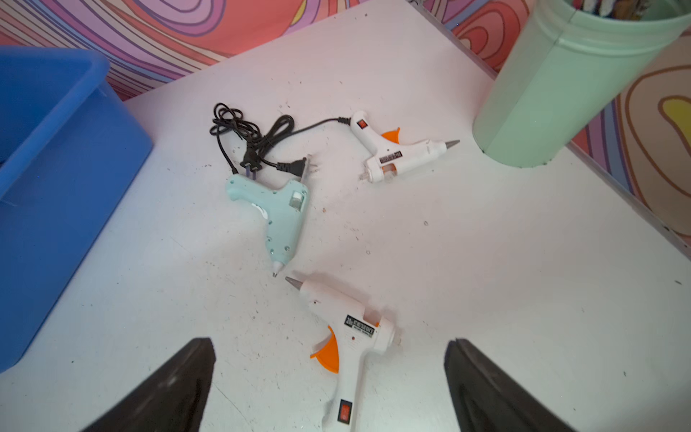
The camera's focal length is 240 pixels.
**If the arm picks up the green cup located at (553, 97) and sets it down on the small mint glue gun located at (284, 217), is its sideways motion in the image leftward?**
yes

**If the green cup located at (553, 97) were exchanged with the small mint glue gun located at (284, 217), would the green cup located at (553, 97) have to travel rightward in the camera's view?**
no

